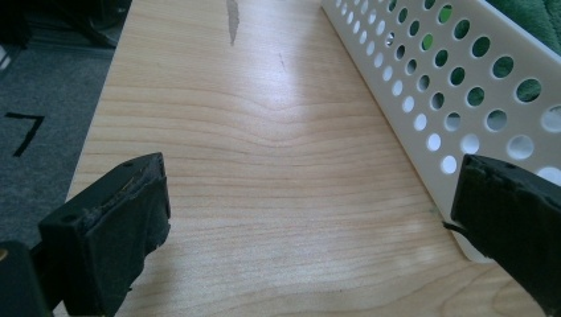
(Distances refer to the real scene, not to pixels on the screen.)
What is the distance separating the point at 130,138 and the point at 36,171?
888mm

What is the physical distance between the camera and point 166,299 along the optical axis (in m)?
0.093

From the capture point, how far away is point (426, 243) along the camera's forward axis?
133mm

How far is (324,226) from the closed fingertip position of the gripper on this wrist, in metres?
0.032

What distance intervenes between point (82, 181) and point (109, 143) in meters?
0.026

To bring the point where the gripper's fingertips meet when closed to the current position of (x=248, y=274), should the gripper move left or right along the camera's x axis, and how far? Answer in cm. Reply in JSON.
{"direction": "left", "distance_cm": 2.2}

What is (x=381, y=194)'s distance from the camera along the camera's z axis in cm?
14.5

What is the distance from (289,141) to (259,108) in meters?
0.027

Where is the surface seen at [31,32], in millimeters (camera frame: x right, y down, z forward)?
(-963, -489, 1102)

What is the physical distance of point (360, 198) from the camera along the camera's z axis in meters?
0.140

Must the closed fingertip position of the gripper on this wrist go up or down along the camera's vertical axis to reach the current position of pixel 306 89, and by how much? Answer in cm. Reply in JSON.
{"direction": "up", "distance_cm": 4.7}

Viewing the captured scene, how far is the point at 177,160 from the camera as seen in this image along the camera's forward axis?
12.7 cm

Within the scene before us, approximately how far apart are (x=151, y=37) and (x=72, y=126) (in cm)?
91.4

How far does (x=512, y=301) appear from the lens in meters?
0.125

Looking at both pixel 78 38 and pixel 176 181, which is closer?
pixel 176 181

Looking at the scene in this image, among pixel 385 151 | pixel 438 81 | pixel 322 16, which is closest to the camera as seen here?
pixel 438 81

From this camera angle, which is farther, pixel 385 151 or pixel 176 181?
pixel 385 151

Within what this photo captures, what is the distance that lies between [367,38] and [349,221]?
0.141 meters

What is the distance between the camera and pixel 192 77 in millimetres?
165

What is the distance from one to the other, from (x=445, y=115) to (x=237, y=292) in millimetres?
125

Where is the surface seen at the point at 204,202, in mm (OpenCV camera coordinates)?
(-31, 18, 118)

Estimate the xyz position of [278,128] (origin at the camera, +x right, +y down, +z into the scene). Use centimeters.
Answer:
(-0.1, -1.6, 15.6)

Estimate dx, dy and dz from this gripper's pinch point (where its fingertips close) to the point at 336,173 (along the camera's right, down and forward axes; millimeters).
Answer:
(19, 6, 35)

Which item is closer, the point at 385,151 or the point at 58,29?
the point at 385,151

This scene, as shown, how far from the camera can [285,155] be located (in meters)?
0.146

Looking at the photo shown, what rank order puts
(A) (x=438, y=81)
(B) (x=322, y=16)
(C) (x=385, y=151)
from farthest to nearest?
(B) (x=322, y=16) > (C) (x=385, y=151) > (A) (x=438, y=81)

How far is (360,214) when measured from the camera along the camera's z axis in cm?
13.4
